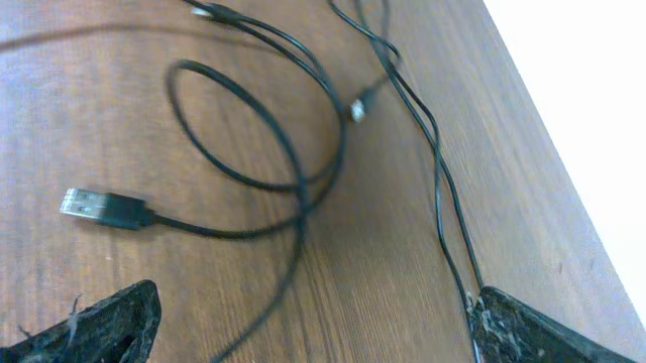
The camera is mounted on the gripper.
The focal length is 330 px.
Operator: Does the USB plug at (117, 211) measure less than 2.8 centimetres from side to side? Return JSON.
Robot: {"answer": true}
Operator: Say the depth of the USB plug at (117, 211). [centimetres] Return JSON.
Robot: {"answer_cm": 14.7}
